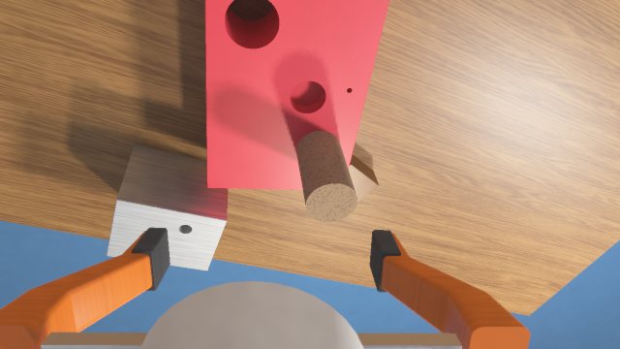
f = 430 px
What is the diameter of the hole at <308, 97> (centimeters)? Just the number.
2.9
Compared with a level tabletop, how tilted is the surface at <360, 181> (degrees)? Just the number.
0
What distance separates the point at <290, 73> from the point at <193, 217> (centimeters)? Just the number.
15.1
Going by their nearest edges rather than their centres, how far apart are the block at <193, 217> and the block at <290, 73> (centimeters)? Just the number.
1.4
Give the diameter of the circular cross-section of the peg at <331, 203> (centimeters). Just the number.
3.9
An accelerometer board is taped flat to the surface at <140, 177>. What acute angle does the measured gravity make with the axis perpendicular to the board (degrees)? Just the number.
90
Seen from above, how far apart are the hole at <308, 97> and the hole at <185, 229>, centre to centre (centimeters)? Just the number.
15.8
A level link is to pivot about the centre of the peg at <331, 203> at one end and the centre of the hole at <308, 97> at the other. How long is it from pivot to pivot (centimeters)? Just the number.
5.2
